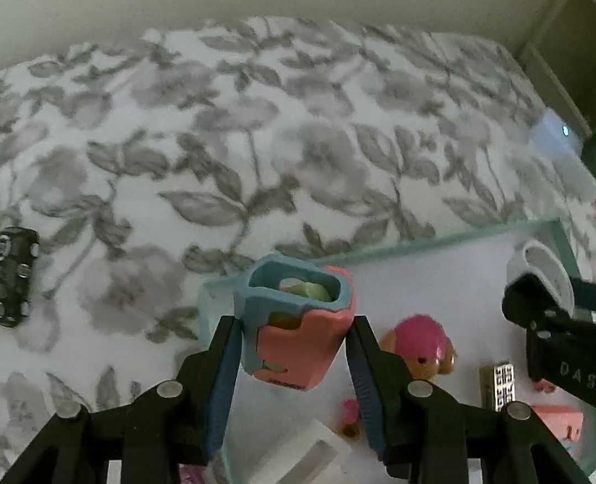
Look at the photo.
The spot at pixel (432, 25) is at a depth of 390 millimetres.
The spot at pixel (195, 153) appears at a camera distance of 234 millimetres.
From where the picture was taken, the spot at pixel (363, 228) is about 237 millimetres away.
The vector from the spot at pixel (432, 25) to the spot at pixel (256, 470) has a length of 537 millimetres.
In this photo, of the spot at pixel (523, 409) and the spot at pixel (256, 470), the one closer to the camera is the spot at pixel (523, 409).
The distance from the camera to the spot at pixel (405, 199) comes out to 251 millimetres.
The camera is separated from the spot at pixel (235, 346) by 109 millimetres.
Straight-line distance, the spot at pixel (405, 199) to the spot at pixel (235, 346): 188 millimetres.
